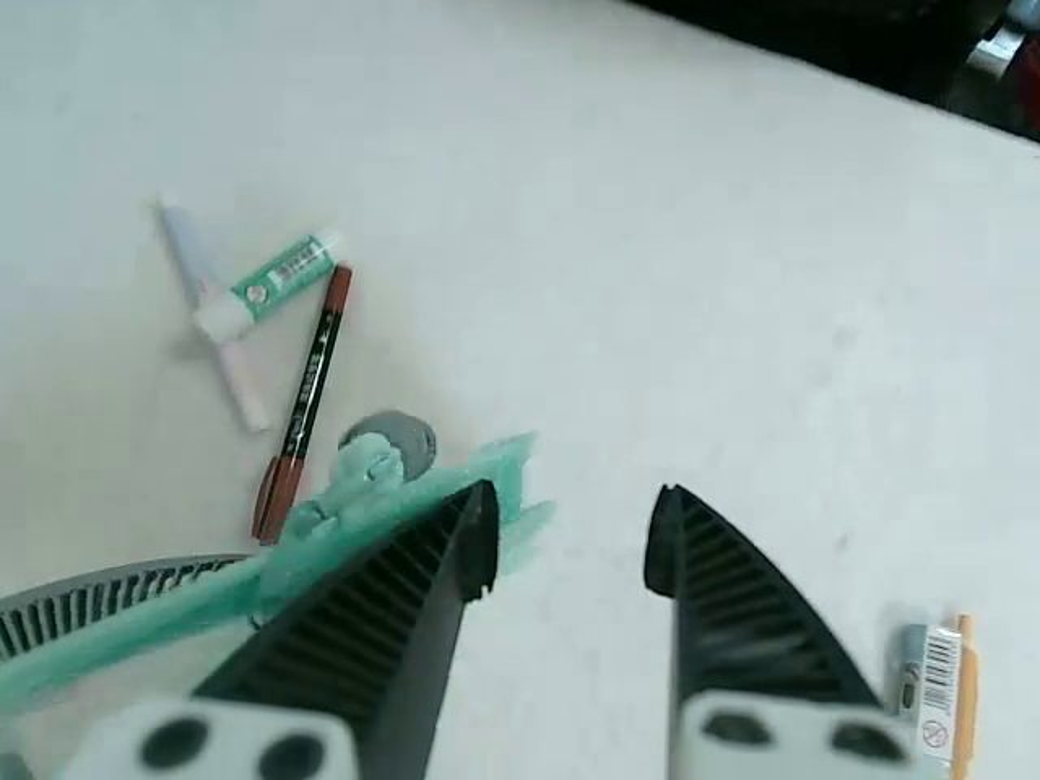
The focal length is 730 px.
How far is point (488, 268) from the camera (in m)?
0.36
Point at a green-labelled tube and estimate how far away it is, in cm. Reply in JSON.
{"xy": [280, 273], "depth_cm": 35.3}
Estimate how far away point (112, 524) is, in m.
0.33
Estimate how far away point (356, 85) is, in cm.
38.6
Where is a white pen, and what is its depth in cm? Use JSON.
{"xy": [187, 249], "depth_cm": 36.1}
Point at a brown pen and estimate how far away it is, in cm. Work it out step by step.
Pixel: (311, 398)
Opposite edges: (260, 543), (351, 270)
Size in the image = √((351 - 260)² + (543 - 270)²) = 288 px
Actual size ≈ 13.5 cm
Depth = focal length · actual size / size in the image = 730 · 13.5 / 288 = 34.2 cm
